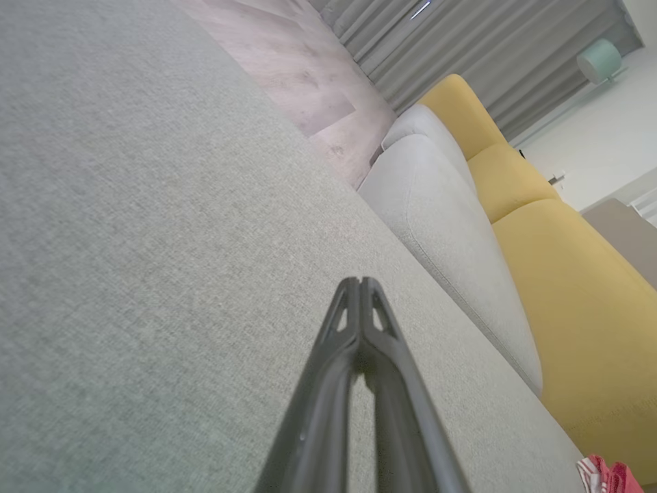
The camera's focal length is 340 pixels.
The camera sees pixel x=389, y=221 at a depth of 65.3 centimetres.
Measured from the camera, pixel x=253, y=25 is 165.3 centimetres away.
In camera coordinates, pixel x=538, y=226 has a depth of 131.4 centimetres.
